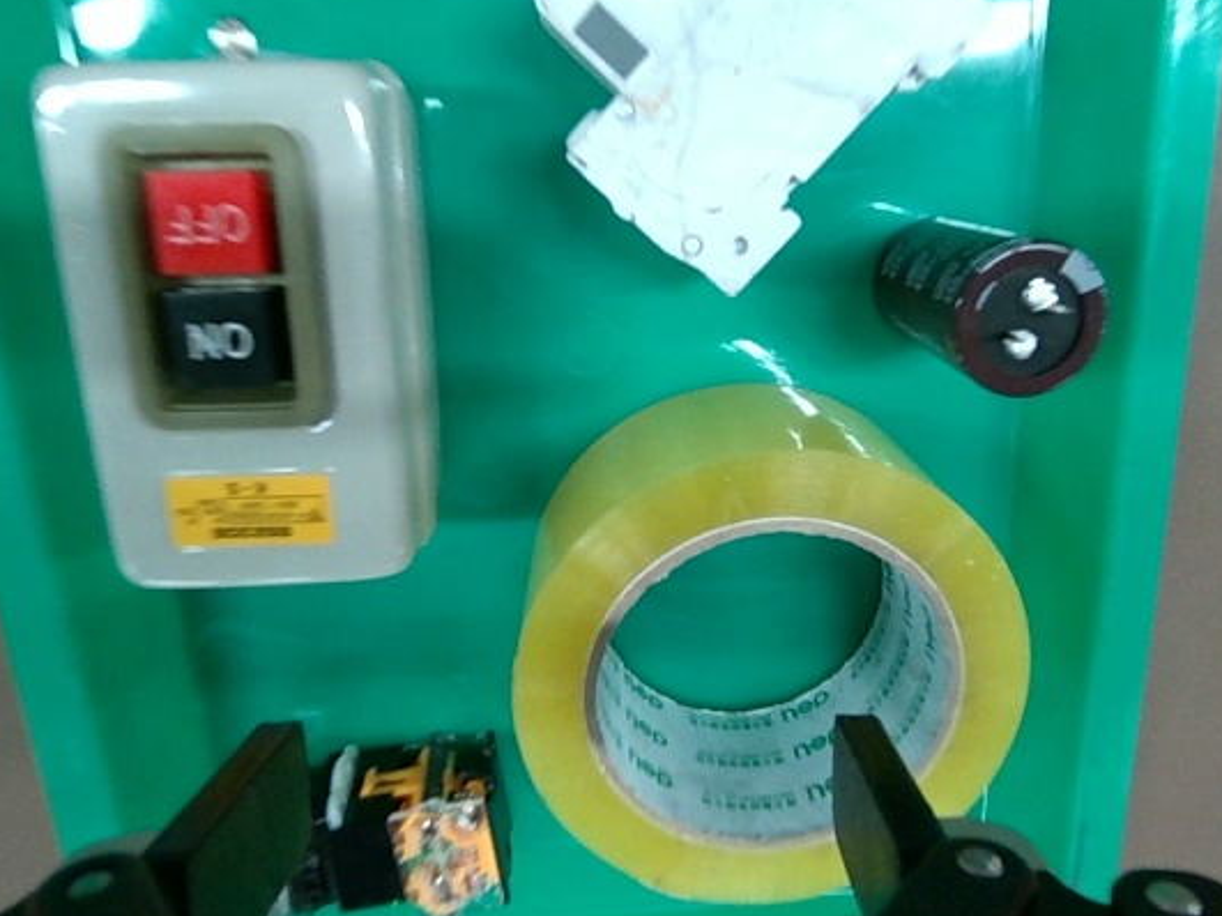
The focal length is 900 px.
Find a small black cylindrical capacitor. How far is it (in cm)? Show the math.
Pixel: (993, 304)
Opposite edges: (973, 378), (1002, 234)
Size in pixels = sqrt((1002 - 973)**2 + (378 - 234)**2) = 147 px
Real size ~ 2.8 cm
Depth = focal length * real size / size in pixels = 900 * 2.8 / 147 = 17.1 cm
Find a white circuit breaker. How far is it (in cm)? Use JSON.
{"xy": [751, 33], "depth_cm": 16.4}
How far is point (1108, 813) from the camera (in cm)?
22.8
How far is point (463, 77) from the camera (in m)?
0.195
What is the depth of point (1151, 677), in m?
0.251
